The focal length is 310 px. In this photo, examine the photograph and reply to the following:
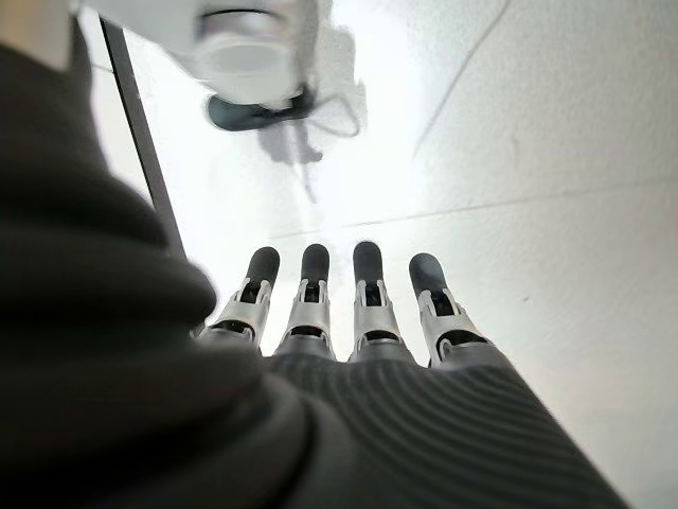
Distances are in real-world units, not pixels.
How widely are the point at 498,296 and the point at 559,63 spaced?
15.54 inches

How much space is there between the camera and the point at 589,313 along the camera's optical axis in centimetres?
57.7

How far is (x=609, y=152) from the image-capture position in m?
0.51

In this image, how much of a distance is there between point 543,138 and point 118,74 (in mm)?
714

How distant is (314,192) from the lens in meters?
0.57

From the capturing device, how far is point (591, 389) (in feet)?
2.03

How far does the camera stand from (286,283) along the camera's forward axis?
2.067ft

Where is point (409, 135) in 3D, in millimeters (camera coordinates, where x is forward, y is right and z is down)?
(532, 165, -206)

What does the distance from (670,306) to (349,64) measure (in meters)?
0.73

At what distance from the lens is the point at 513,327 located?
23.68 inches

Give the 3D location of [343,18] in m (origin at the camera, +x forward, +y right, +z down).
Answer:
(0.490, 0.050, -0.372)

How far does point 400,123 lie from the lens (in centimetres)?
52.8

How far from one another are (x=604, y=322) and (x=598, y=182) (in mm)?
262

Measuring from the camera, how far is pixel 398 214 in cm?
56.7

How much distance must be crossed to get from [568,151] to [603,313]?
308 millimetres

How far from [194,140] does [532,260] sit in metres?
0.64

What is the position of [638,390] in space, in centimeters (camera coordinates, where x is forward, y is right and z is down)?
(60.9, 65.3, 26.8)

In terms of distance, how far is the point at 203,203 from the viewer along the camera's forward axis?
23.11 inches
